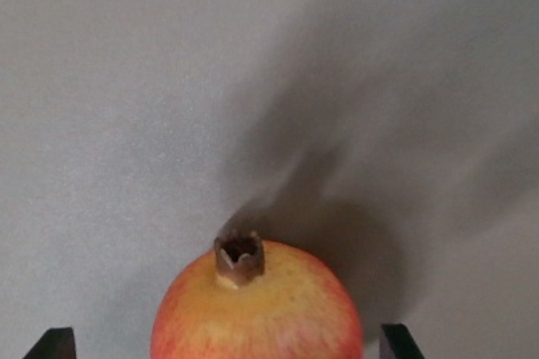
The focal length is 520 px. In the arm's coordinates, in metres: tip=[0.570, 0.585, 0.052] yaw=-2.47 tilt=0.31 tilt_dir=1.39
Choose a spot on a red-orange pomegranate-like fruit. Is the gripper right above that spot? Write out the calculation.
Red-orange pomegranate-like fruit: at (257, 339)
Where the gripper would land: (228, 335)
Error right in the image ≈ 0.011 m
Error up in the image ≈ 0.006 m
Image right, in the arm's axes = (cos(yaw), sin(yaw)) = (cos(-2.47), sin(-2.47)) = (-0.783, -0.622)
Image up, in the arm's axes = (-sin(yaw), cos(yaw)) = (0.622, -0.783)
Move = error right × image right + error up × image up = 0.011 × (-0.783, -0.622) + 0.006 × (0.622, -0.783) = (-0.005, -0.012) m
Goal = tip + move = (0.570, 0.585) + (-0.005, -0.012) = (0.565, 0.573) m
Length of the move = √((-0.005)² + (-0.012)²) = 0.013 m
Lined up (within 0.02 m)? 0.013 < 0.02, so yes
